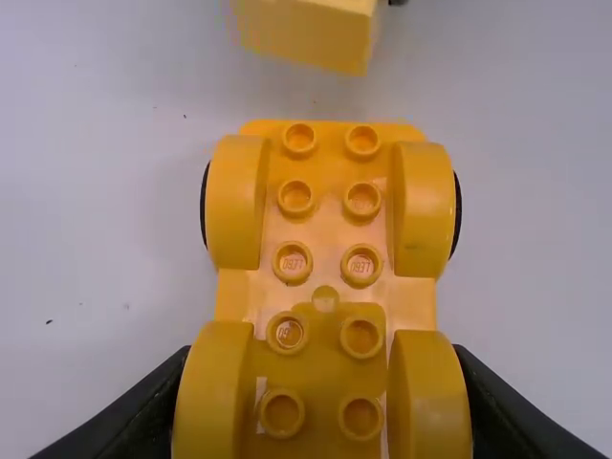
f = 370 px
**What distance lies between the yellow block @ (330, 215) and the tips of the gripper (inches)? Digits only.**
1.5

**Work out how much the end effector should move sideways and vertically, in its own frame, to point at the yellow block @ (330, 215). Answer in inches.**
right 0.1 / up 1.4

